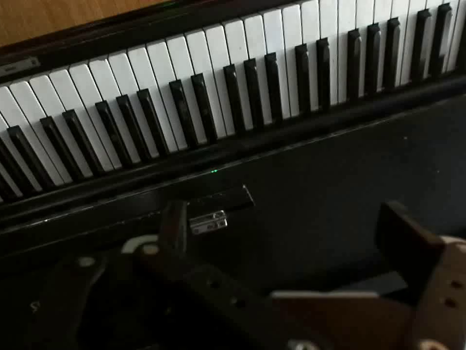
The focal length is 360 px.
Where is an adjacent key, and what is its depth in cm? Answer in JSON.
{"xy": [198, 81], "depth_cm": 44.6}
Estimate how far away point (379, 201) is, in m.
0.433
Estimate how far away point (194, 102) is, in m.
0.462
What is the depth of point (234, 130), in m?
0.497
